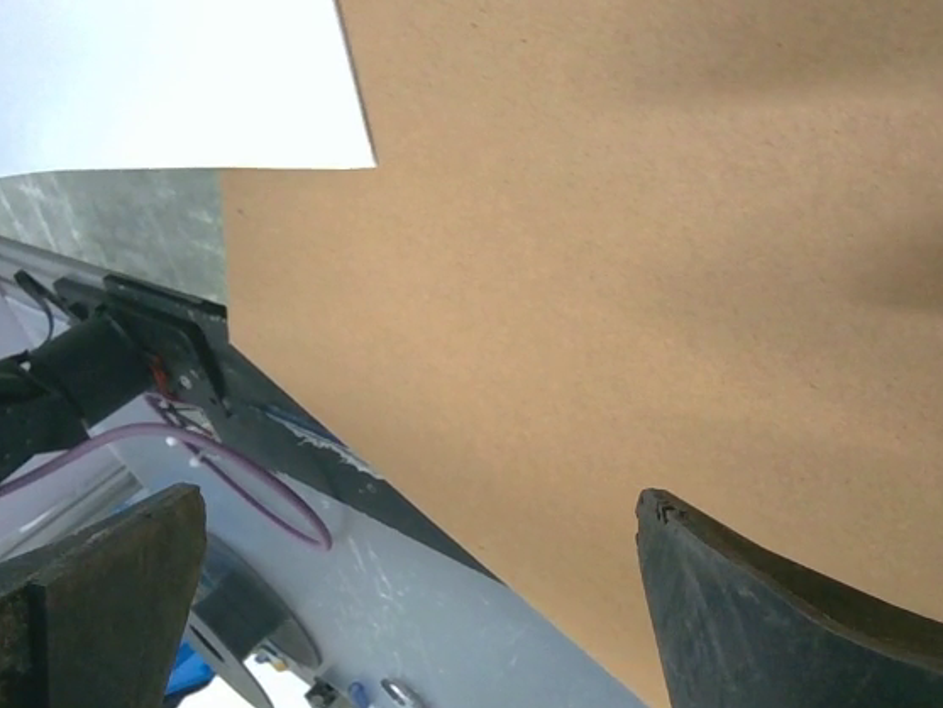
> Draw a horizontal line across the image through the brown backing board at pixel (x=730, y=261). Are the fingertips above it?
no
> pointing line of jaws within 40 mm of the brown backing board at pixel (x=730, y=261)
no
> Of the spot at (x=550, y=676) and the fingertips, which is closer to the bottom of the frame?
the spot at (x=550, y=676)
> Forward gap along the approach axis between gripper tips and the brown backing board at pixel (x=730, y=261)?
about 6.1 cm
